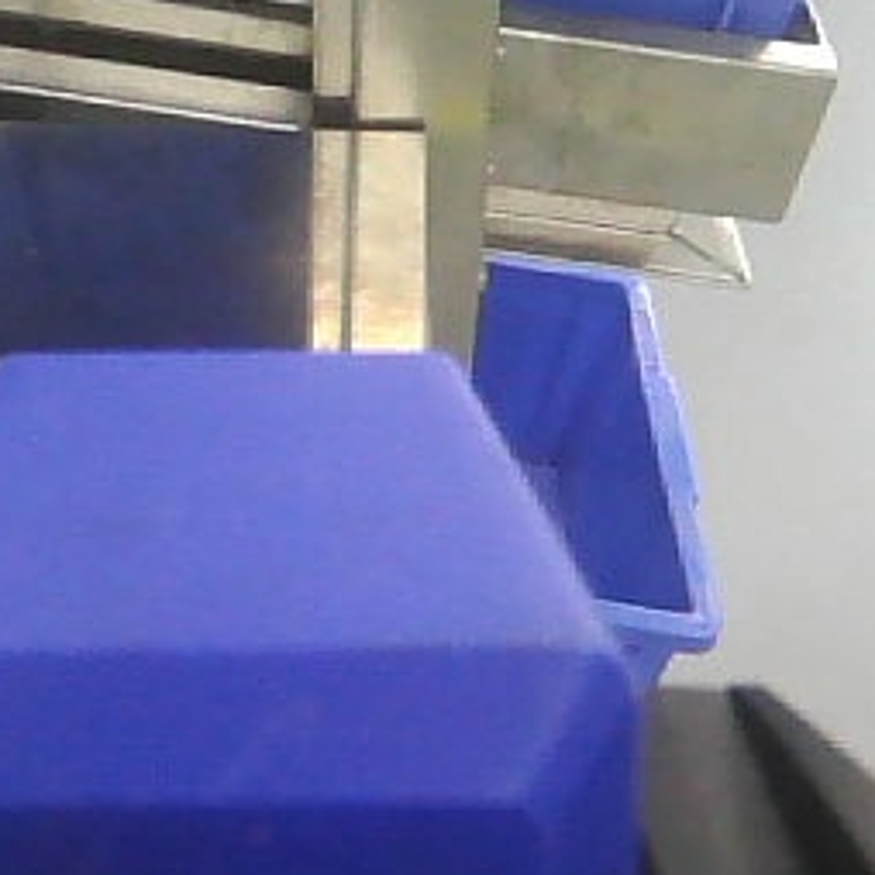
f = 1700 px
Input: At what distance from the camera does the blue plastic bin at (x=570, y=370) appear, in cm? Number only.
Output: 132.9
